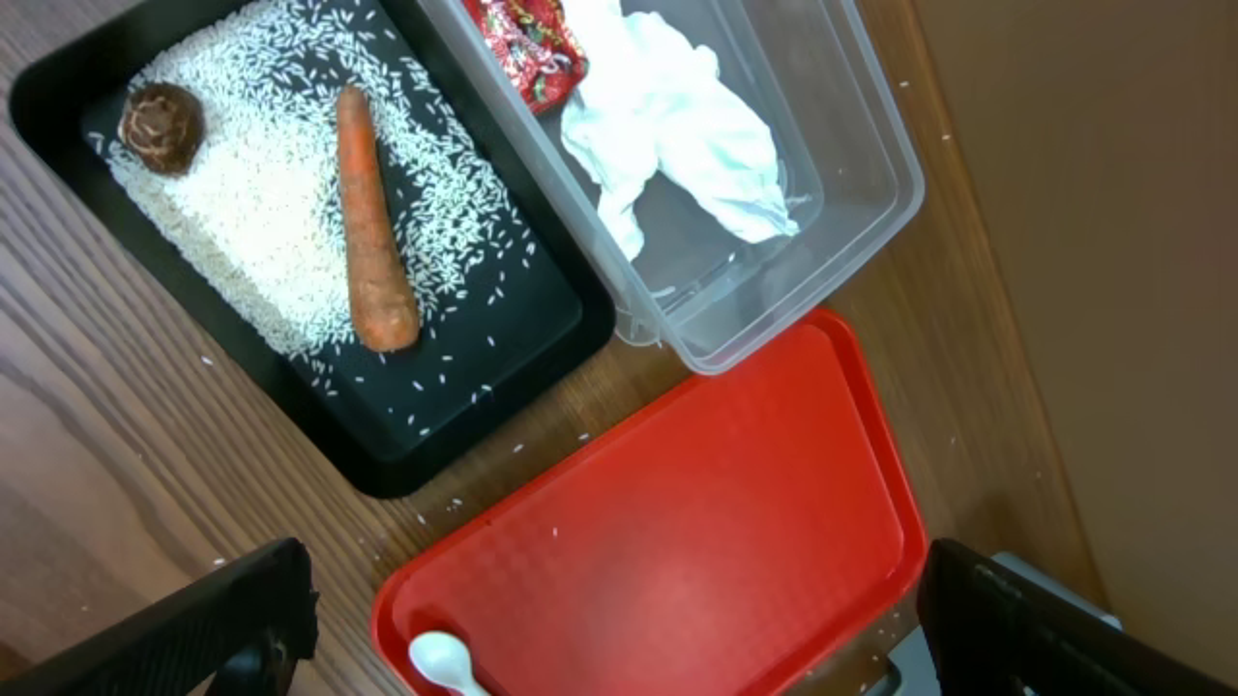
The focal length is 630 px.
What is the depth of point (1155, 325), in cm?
45.3
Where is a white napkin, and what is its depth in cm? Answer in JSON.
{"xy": [654, 116], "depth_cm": 37.5}
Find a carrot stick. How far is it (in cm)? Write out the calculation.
Location: (383, 318)
Edge pixels: (336, 116), (393, 349)
Apparent size = sqrt((393 - 336)^2 + (349 - 116)^2) = 240 px
True size: about 13.0 cm
Depth = focal length * true size / apparent size = 630 * 13.0 / 240 = 34.1 cm
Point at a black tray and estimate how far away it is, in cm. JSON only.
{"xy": [552, 325], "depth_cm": 41.6}
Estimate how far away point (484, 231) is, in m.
0.388
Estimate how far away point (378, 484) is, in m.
0.391
